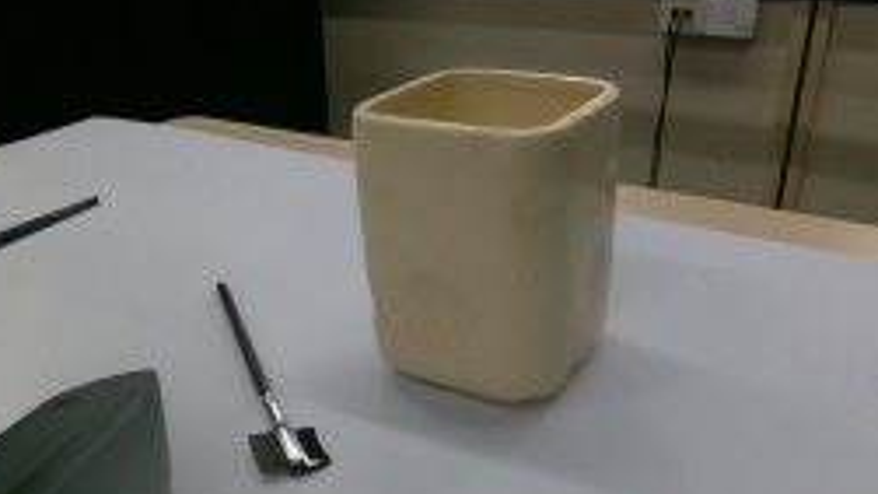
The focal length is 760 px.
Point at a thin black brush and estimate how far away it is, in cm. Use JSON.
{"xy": [260, 387], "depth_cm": 30.9}
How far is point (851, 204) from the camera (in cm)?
139.7
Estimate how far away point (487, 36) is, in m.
1.580
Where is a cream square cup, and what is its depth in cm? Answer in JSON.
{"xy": [491, 232], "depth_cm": 25.4}
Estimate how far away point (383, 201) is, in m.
0.271
